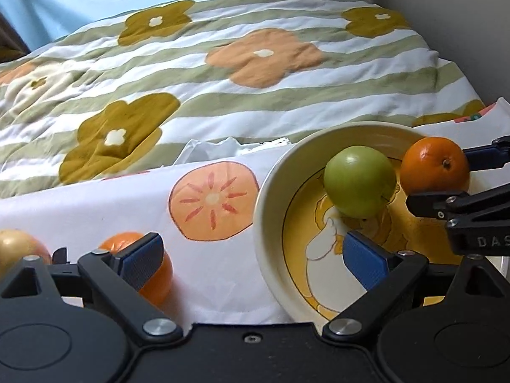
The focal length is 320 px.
Please work out how wide the green apple at [359, 181] is. Measure in inches. Digits only. 2.1
Which has the larger depth value, the striped flower quilt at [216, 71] or the white cloth? striped flower quilt
